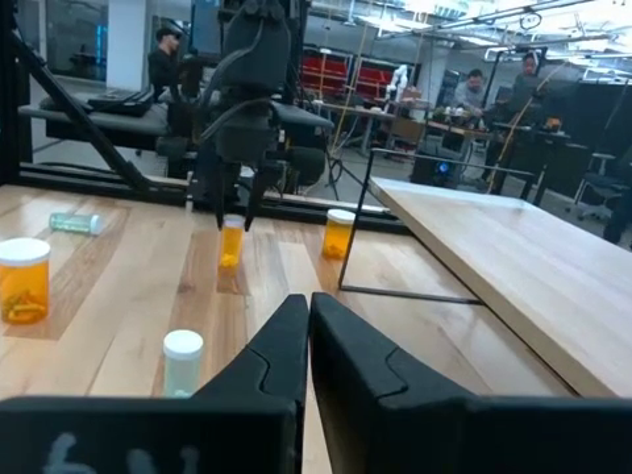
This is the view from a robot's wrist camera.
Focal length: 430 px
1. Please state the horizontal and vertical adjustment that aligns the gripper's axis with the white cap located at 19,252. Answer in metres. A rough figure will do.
Left: 0.22 metres, then down: 0.08 metres.
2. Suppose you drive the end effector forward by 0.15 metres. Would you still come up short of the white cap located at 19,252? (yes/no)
Yes.
